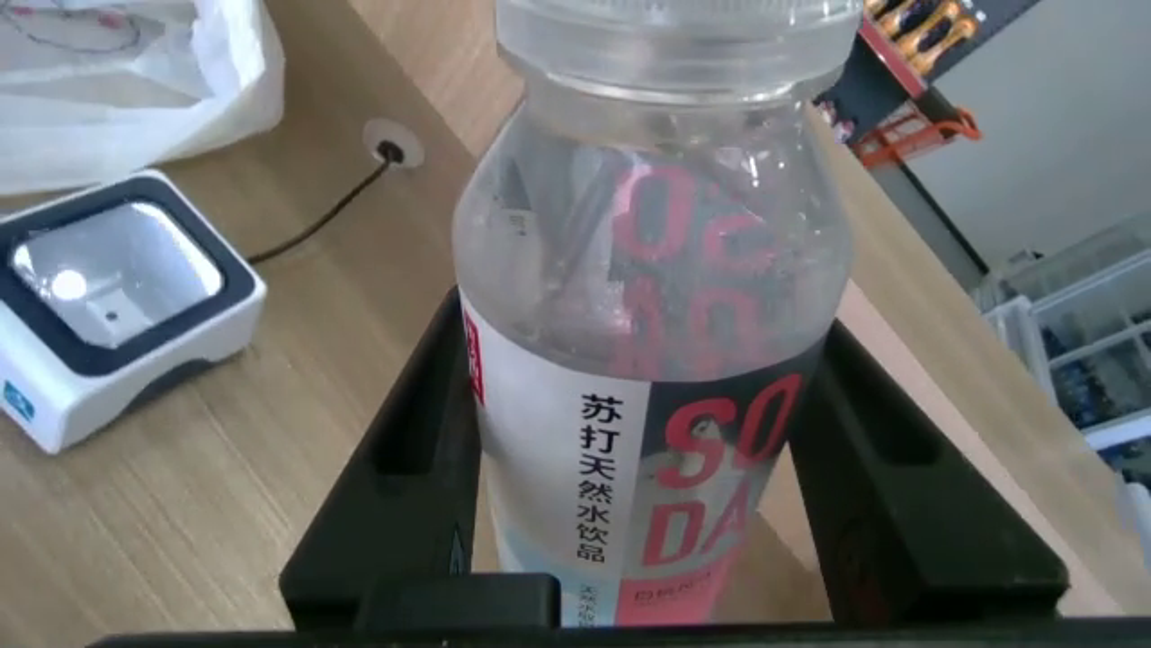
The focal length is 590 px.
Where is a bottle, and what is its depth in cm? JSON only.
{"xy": [657, 360], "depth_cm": 7.6}
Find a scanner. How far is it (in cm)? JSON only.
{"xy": [117, 296], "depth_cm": 27.6}
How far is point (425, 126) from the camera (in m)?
0.564
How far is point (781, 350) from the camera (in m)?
0.080
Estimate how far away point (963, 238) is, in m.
3.768
